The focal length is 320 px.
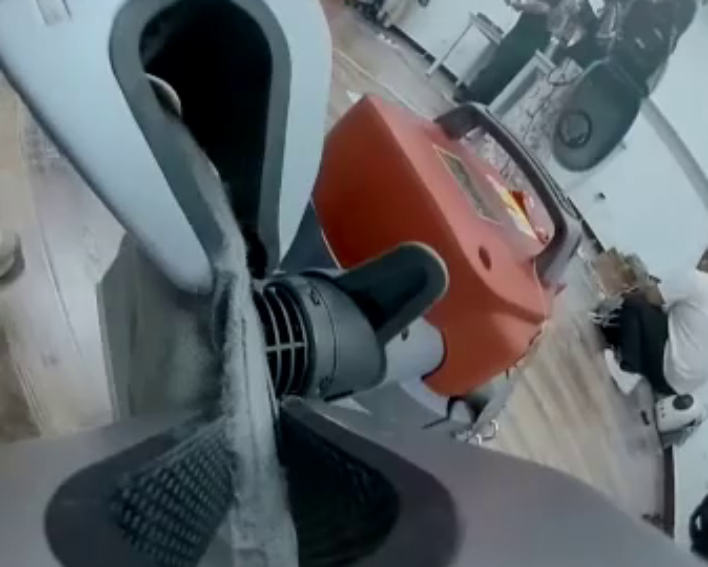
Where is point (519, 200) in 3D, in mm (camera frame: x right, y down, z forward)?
(165, -77, 305)

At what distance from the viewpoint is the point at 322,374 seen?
13.4 cm

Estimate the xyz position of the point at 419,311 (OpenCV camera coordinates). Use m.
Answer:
(0.026, 0.011, 0.132)

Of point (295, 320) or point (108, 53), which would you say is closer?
point (108, 53)

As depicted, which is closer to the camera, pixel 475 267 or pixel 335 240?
pixel 475 267

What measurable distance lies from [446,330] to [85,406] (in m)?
0.44

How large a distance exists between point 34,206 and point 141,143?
565 millimetres

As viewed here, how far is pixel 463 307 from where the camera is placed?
162 mm

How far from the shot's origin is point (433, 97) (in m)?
2.46

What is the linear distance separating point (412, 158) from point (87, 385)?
0.47m

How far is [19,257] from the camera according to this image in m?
0.31

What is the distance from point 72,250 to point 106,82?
497mm

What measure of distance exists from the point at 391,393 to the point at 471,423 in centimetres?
7.9

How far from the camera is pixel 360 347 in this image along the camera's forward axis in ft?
0.47

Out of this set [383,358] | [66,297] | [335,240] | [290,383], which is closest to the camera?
[290,383]

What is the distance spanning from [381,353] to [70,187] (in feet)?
2.01

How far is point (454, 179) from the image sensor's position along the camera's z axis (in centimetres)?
19.3

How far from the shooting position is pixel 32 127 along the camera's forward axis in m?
0.39

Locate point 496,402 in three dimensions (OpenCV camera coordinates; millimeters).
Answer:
(110, 89, 239)

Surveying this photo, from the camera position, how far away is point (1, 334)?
26.5 cm

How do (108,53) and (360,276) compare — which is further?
(360,276)

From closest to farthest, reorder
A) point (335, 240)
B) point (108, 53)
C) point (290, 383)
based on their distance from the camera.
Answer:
1. point (108, 53)
2. point (290, 383)
3. point (335, 240)

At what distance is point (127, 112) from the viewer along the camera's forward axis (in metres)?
0.06
